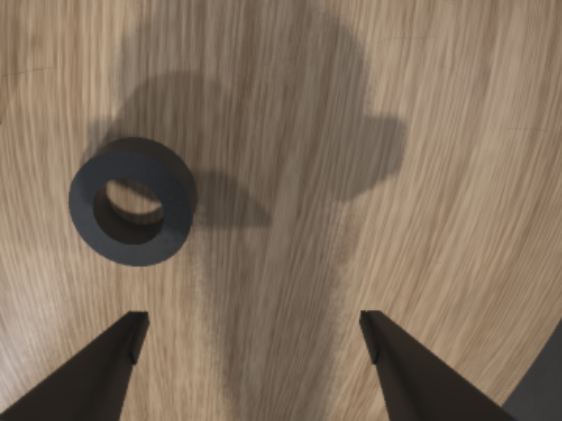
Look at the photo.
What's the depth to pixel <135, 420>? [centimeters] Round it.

26 centimeters

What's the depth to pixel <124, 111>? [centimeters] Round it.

16 centimeters

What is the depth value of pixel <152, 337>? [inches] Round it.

9 inches

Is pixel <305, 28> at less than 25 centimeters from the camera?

Yes

